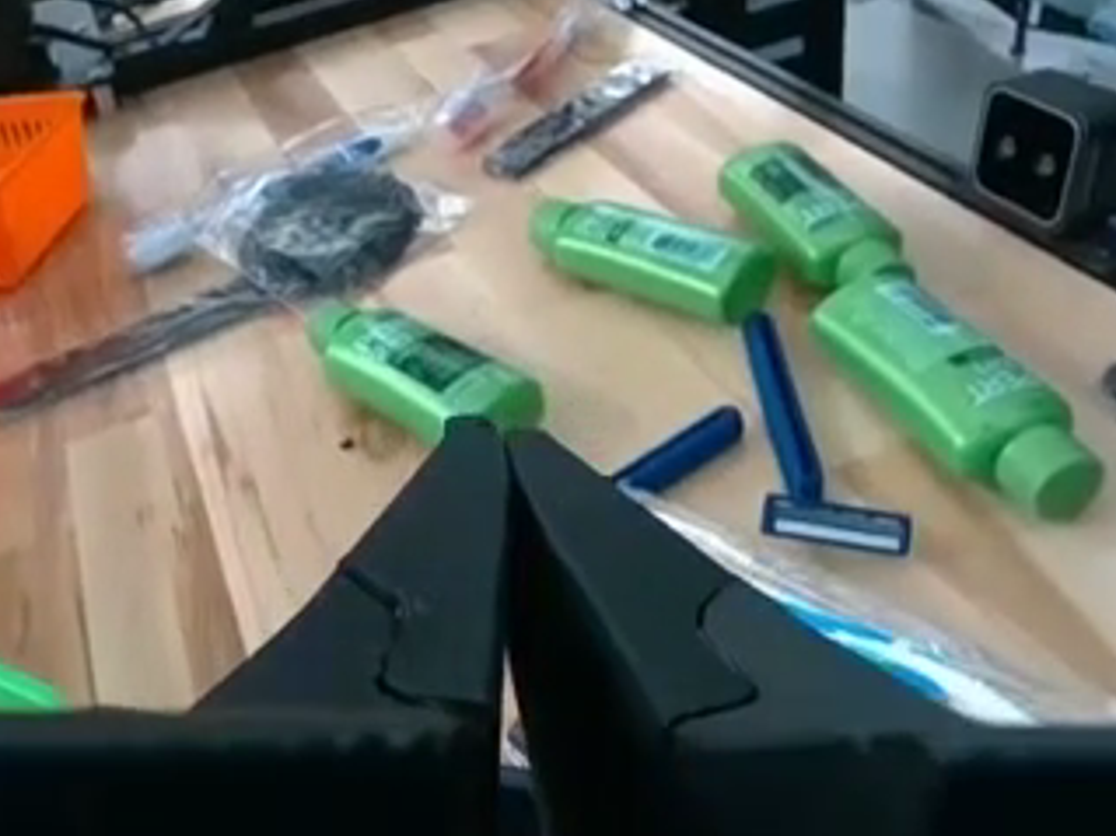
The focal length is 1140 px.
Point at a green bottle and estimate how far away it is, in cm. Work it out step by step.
Location: (960, 393)
Endpoints: (832, 295), (1089, 500)
Span in the image = √((1089 - 832)² + (500 - 295)²) = 329 px
Physical span ≈ 9.9 cm
Depth = focal length · physical span / span in the image = 1140 · 9.9 / 329 = 34.3 cm
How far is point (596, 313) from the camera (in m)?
0.44
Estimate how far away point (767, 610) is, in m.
0.07
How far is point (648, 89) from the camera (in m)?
0.60
